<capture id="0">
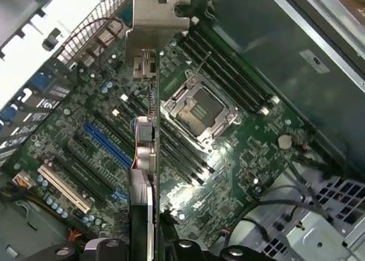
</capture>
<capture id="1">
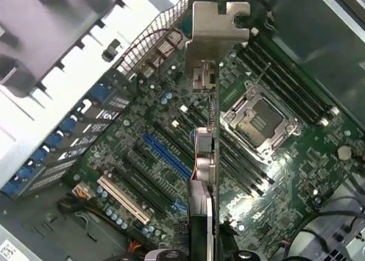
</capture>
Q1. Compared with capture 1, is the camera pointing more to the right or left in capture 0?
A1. right

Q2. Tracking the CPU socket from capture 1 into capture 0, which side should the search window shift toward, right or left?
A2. left

